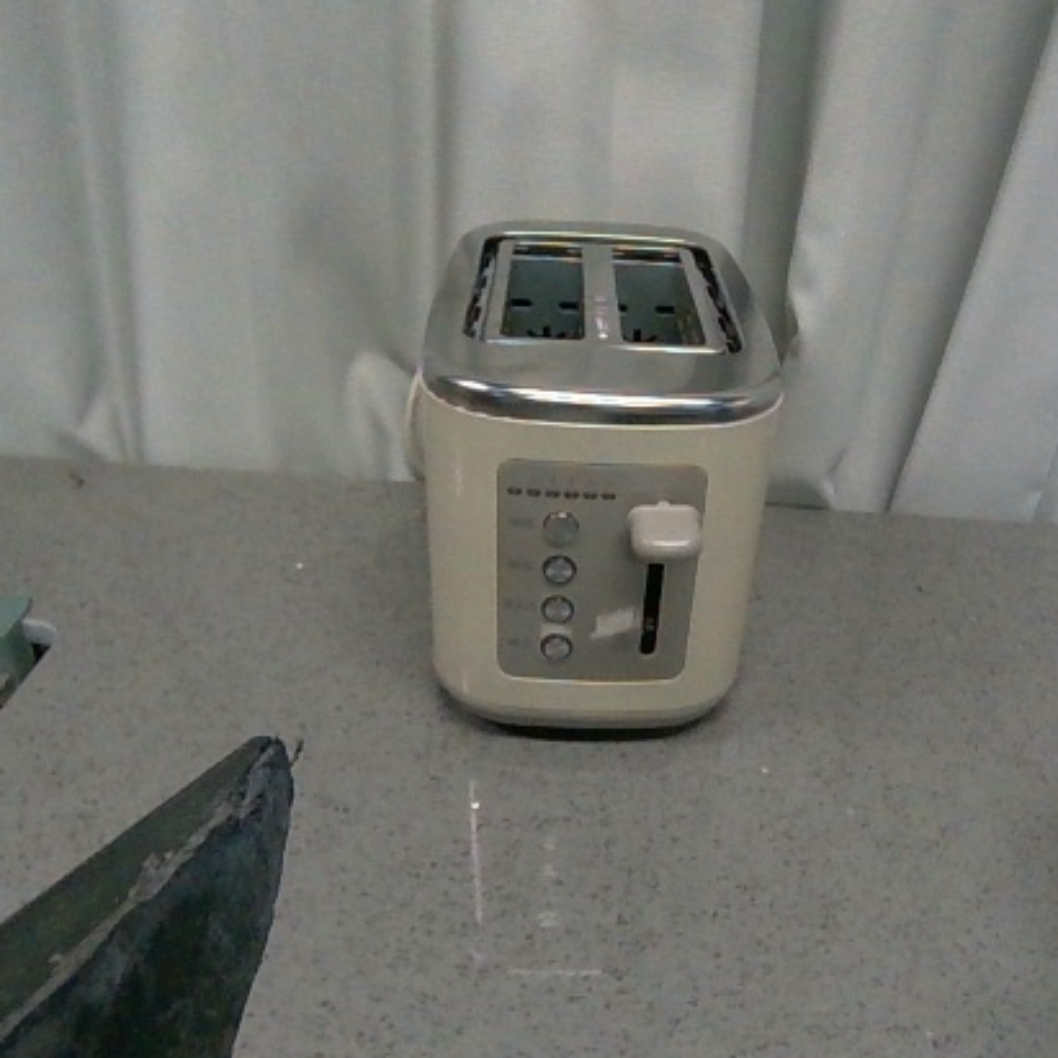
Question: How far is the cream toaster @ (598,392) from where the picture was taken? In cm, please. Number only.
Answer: 39.6

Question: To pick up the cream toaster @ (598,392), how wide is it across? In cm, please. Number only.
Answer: 14.6

